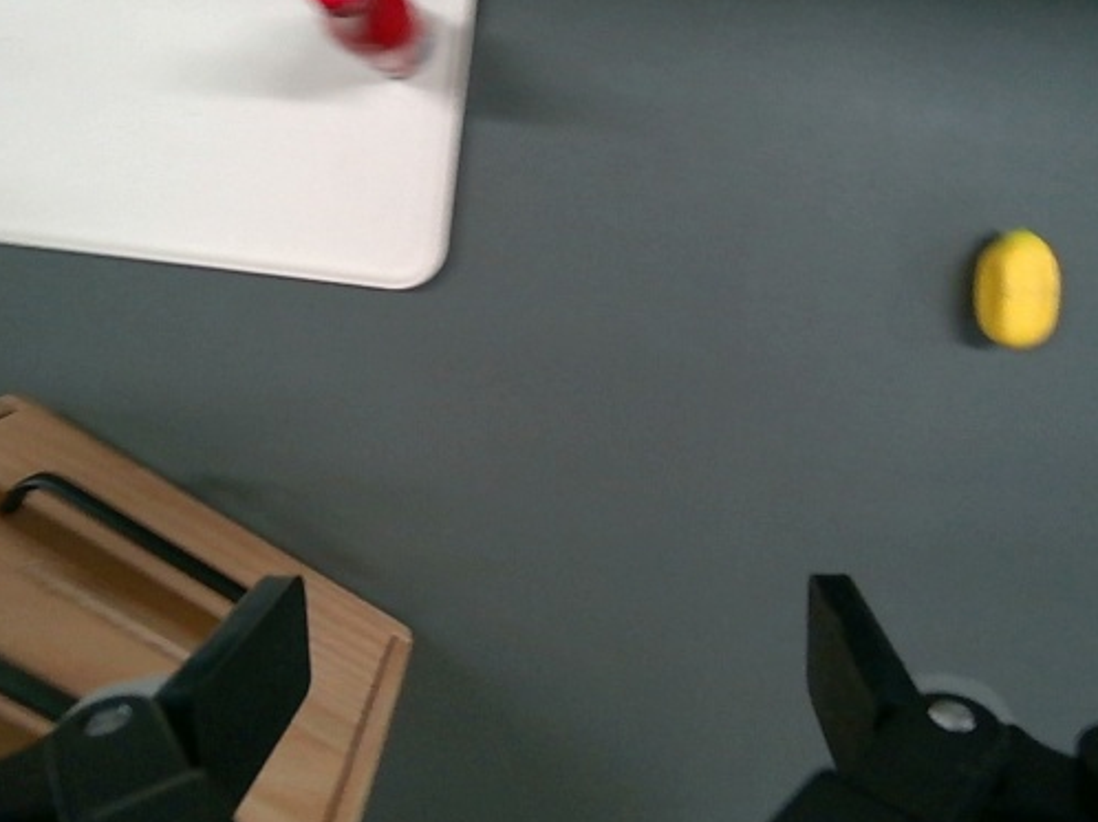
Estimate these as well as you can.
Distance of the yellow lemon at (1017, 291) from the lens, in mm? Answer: 601 mm.
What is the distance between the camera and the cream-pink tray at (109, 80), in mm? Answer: 574 mm.
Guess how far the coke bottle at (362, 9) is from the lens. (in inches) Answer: 17.2 in.
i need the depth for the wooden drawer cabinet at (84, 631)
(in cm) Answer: 44.3 cm.
